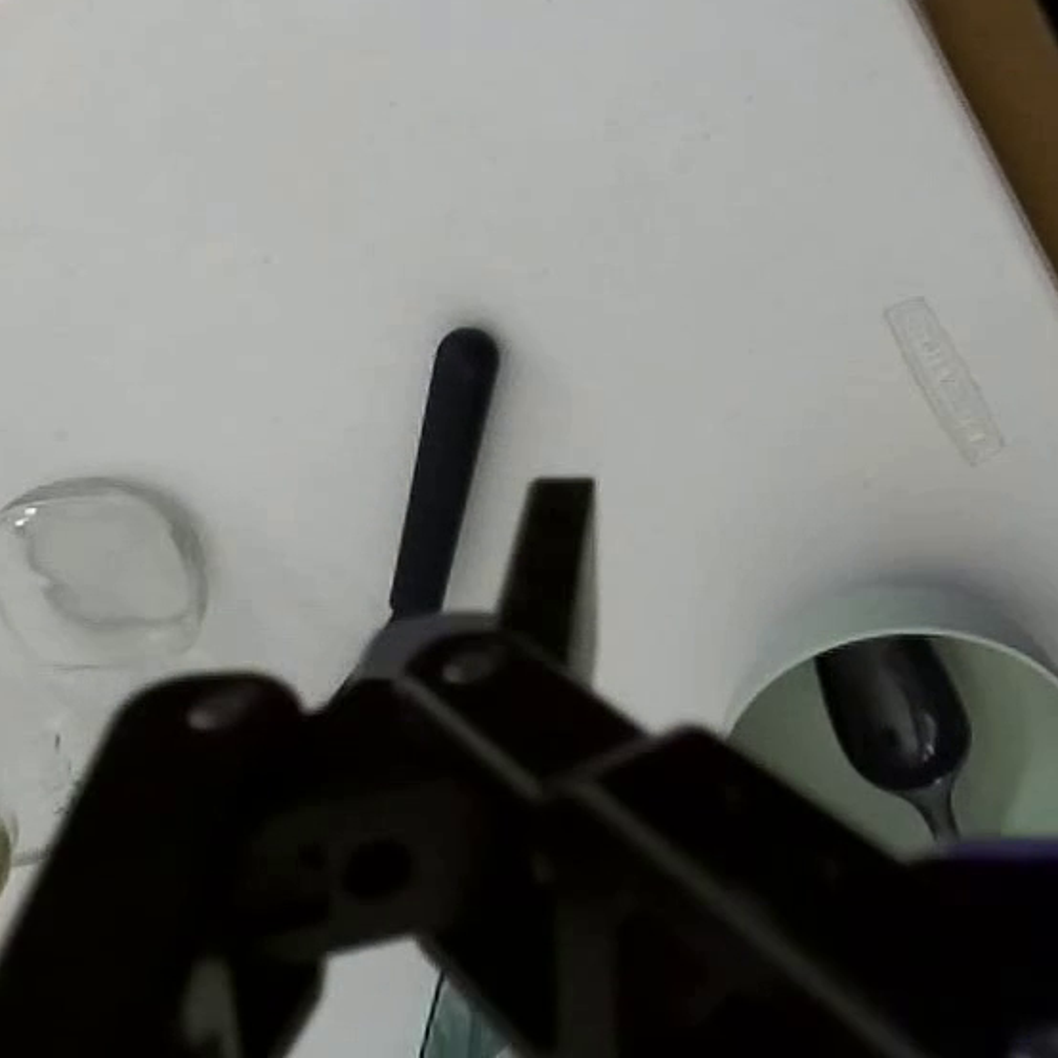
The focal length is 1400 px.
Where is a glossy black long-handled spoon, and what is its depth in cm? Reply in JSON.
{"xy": [890, 698], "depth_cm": 55.4}
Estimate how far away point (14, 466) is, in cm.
56.5
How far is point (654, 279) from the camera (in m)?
0.532
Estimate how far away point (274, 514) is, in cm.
57.3
